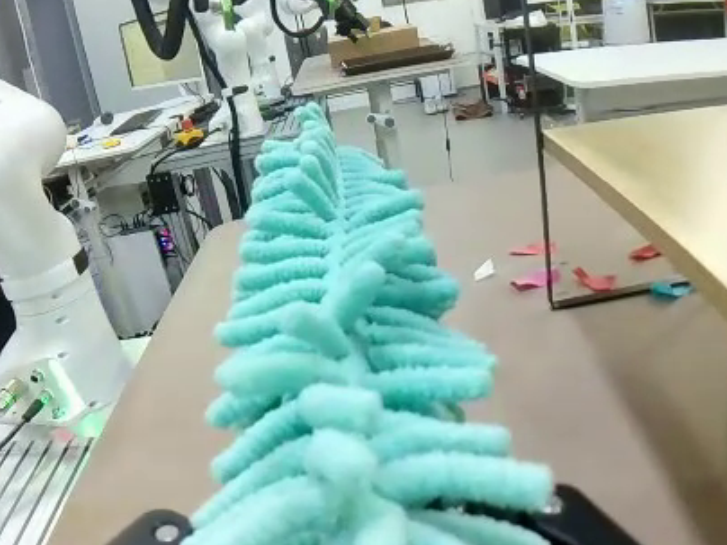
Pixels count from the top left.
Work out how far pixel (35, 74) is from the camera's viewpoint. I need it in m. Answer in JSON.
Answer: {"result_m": 4.72}
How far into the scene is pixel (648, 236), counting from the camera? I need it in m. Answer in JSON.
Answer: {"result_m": 0.31}
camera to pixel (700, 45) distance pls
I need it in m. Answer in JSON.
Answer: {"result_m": 1.82}
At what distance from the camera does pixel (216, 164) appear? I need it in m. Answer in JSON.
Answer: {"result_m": 2.11}
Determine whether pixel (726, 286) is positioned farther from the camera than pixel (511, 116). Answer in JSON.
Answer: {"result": false}
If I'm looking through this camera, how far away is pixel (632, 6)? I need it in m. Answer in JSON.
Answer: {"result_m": 4.29}
